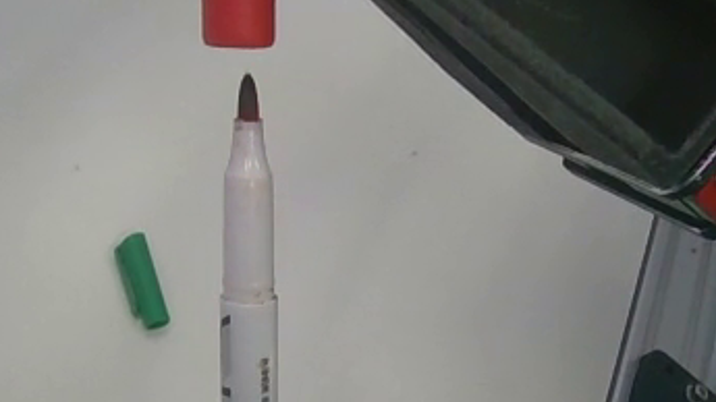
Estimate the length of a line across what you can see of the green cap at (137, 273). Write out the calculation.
Real span ≈ 4.1 cm
Opposite edges: (127, 237), (154, 329)
Span in pixels = √((154 − 127)² + (329 − 237)²) = 96 px
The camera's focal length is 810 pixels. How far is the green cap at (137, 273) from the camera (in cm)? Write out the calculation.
Depth = focal length × real span / span in pixels = 810 × 4.1 / 96 = 34.6 cm
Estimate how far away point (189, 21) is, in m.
0.43
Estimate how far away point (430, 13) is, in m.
0.11
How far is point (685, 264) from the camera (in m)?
0.55
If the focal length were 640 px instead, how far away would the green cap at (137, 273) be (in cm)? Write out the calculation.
Depth = focal length × real span / span in pixels = 640 × 4.1 / 96 = 27.3 cm
